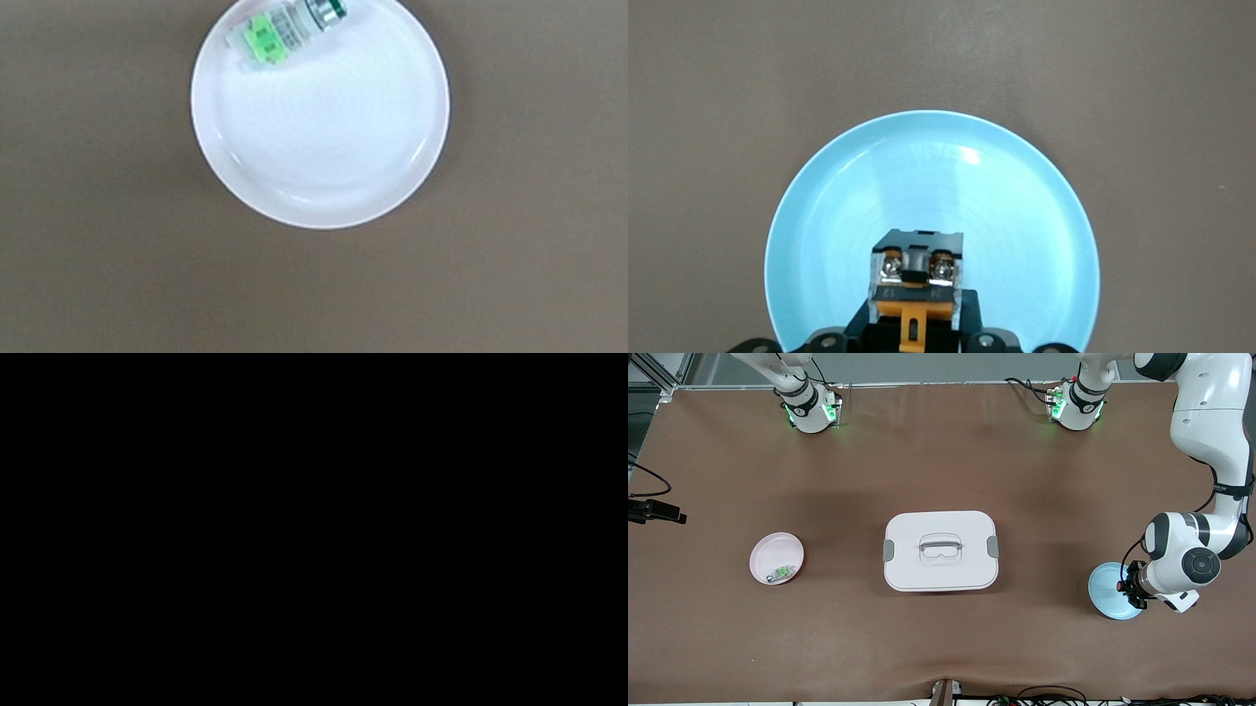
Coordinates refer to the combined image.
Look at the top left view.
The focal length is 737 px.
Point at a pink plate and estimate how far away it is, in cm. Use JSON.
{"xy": [331, 145], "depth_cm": 54.6}
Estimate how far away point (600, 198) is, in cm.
55.2
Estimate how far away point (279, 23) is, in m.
0.498
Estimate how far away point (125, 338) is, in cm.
58.8
